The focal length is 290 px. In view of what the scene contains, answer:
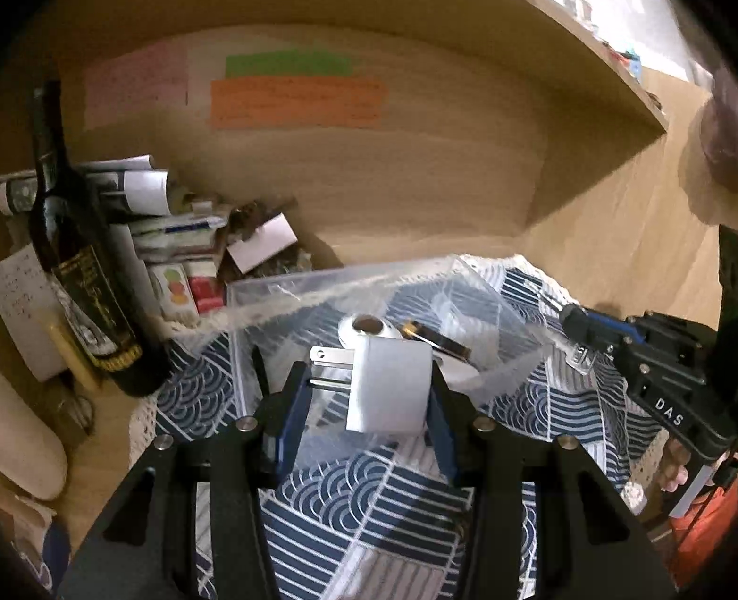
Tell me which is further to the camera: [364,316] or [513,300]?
[513,300]

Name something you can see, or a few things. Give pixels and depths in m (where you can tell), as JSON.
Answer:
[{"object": "dark wine bottle", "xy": [78, 274]}, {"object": "clear plastic box", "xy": [281, 285]}, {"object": "white tape roll", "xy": [366, 328]}, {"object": "white plug adapter", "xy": [387, 384], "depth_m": 0.098}]

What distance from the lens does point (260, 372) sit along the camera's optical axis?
0.255 metres

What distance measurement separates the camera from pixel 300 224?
0.364 m

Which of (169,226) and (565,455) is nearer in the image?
(565,455)

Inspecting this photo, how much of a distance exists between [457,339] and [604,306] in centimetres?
26.6

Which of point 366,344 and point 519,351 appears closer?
point 366,344

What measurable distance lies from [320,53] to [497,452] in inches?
14.24

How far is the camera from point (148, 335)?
21.8 centimetres

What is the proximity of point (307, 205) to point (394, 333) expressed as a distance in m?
0.199

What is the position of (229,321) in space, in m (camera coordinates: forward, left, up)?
(0.209, 0.109, -0.017)

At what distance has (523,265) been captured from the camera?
46.9 cm

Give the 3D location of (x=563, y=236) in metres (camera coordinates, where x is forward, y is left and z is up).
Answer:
(0.407, -0.332, 0.107)

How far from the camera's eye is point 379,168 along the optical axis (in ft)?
1.143

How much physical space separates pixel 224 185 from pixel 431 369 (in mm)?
318

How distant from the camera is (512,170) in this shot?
40.6cm

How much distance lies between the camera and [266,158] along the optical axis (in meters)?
0.295

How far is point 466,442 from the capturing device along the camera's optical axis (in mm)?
73
